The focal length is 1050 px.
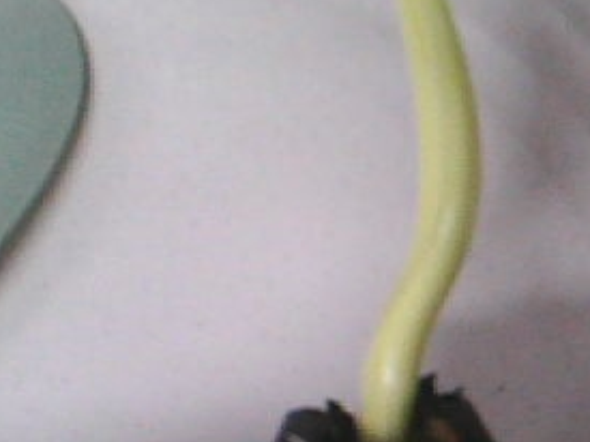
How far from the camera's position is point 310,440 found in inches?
4.06

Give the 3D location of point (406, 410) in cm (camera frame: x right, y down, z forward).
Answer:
(1.2, 2.1, 11.4)

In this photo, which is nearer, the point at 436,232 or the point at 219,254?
the point at 436,232

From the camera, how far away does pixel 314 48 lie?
0.558ft

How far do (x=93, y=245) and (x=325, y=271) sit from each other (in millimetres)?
38

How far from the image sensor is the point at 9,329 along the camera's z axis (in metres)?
0.175

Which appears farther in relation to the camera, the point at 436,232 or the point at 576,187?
the point at 576,187

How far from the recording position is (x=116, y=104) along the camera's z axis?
0.175 metres

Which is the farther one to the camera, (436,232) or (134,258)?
(134,258)

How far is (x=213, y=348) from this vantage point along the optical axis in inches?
6.62

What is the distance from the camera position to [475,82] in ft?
0.544

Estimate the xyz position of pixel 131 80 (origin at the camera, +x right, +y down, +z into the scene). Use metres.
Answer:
(-0.027, -0.023, 0.175)

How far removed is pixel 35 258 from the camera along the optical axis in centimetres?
17.5

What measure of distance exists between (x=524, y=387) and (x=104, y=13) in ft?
0.298

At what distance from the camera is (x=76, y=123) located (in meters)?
0.174

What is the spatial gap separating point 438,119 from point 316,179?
2.8 centimetres

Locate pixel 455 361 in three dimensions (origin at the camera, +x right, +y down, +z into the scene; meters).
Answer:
(0.025, 0.022, 0.162)

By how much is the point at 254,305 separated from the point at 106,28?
0.052 metres

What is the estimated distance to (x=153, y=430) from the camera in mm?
169

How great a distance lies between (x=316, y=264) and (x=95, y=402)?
4.1cm

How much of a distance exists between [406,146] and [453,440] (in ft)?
0.238
